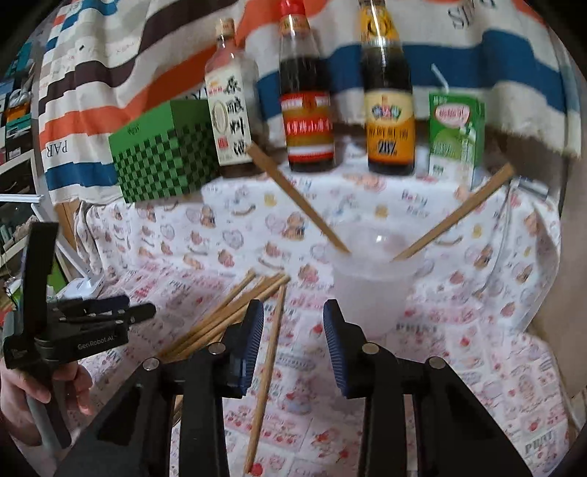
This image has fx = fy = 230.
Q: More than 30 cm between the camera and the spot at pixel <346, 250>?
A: no
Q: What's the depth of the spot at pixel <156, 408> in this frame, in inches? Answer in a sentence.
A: The depth of the spot at pixel <156, 408> is 1.9 in.
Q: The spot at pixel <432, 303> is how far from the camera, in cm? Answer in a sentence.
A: The spot at pixel <432, 303> sits 24.6 cm from the camera.
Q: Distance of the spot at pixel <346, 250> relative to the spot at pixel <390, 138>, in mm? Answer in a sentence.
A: Measured point to point, the spot at pixel <390, 138> and the spot at pixel <346, 250> are 134 mm apart.
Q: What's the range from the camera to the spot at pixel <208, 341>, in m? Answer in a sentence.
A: Relative to the camera, the spot at pixel <208, 341> sits at a depth of 0.230 m.
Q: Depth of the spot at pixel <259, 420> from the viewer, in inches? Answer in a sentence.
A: The distance between the lens and the spot at pixel <259, 420> is 5.9 in.
